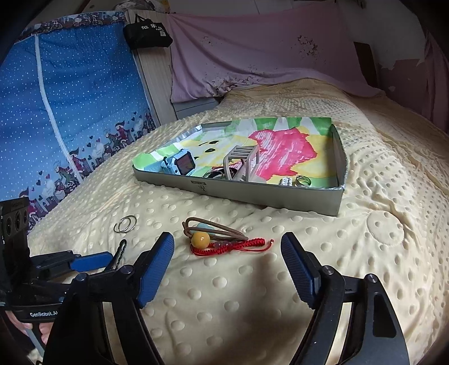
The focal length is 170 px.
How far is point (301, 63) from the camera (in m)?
1.067
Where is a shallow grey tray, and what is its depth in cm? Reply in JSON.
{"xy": [238, 193], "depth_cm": 19.4}
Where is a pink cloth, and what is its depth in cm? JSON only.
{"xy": [252, 56], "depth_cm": 115.1}
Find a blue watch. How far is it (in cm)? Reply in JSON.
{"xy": [182, 162], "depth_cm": 26.6}
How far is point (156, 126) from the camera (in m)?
1.289
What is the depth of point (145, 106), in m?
1.073
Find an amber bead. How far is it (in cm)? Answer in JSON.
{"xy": [200, 239], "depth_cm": 15.4}
